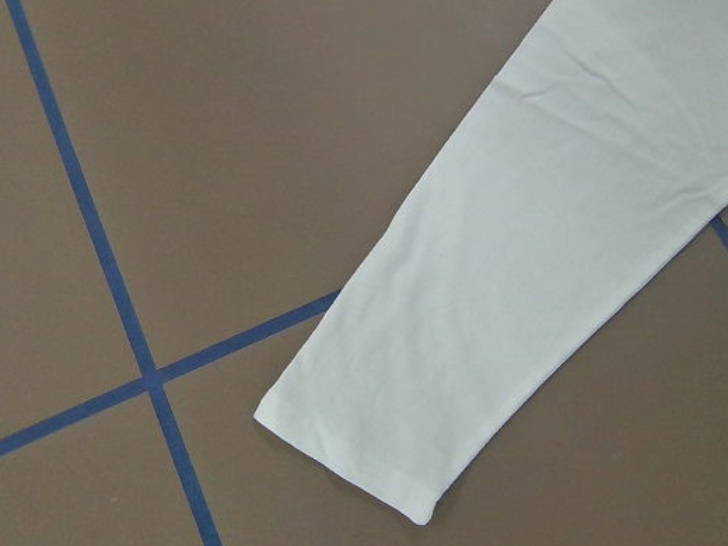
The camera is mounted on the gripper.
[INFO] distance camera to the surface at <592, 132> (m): 0.469
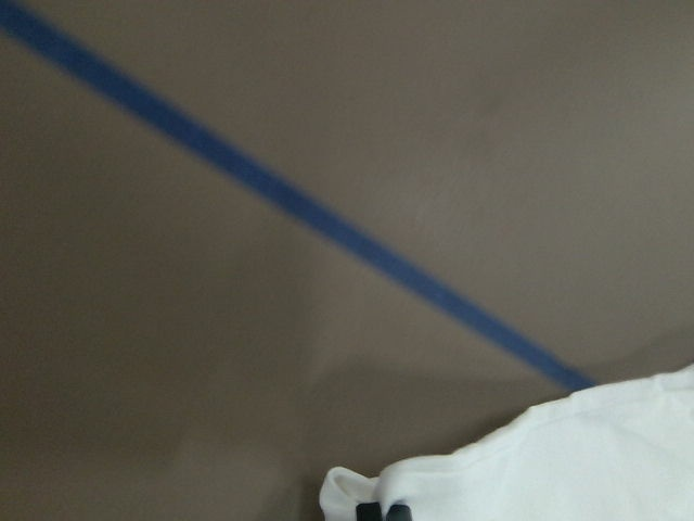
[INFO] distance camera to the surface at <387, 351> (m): 0.200
